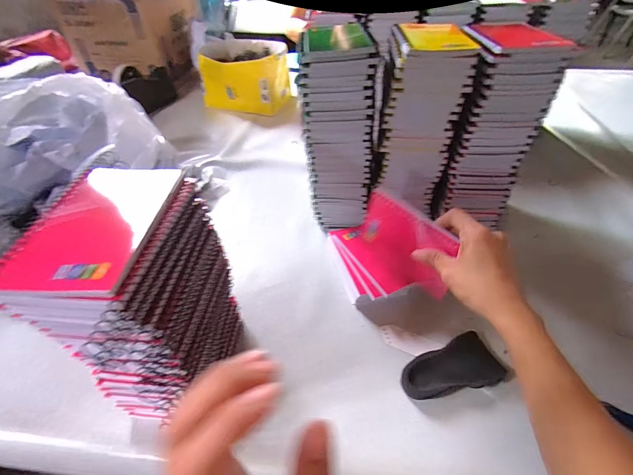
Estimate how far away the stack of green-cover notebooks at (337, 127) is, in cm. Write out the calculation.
Edge pixels: (338, 24), (325, 232)
Physical size ~ 31.4 cm
Size in pixels = sqrt((338 - 325)**2 + (232 - 24)**2) = 208 px
Focal length ~ 320 px
Depth = focal length * physical size / size in pixels = 320 * 31.4 / 208 = 48.3 cm
